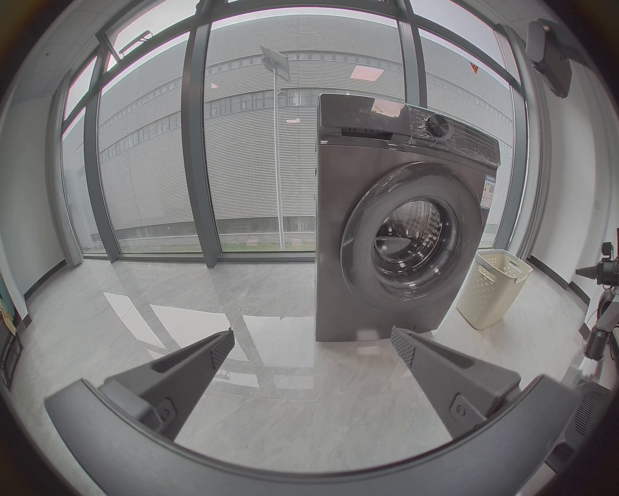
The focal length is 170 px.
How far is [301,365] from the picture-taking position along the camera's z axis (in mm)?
565

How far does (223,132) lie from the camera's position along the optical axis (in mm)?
916

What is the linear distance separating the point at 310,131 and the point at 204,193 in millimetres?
839

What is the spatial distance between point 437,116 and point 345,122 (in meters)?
0.240

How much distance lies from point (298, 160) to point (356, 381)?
121.0 centimetres

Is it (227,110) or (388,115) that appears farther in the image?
(227,110)

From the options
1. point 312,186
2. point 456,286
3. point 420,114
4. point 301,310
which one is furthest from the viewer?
point 312,186

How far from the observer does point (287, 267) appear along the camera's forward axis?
120.5 centimetres

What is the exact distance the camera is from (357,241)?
0.405 m

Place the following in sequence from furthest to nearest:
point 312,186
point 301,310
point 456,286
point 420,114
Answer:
point 312,186 > point 301,310 > point 456,286 > point 420,114

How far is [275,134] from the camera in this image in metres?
0.945

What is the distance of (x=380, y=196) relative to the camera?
0.389m

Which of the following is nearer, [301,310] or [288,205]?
[301,310]

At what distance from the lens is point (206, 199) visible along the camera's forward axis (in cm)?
106.3

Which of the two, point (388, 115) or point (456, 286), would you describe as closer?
point (388, 115)

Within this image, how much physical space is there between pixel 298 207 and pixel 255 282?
0.587m

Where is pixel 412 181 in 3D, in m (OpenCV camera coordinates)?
(0.263, -0.168, 0.370)

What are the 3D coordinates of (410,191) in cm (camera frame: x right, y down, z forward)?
(25.8, -14.5, 37.9)

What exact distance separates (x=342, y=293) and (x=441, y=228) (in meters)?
0.391

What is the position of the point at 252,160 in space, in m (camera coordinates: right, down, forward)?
(-0.385, -0.585, 1.014)

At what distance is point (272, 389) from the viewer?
0.472m

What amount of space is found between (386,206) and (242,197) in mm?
1026

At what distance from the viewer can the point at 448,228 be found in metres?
0.432
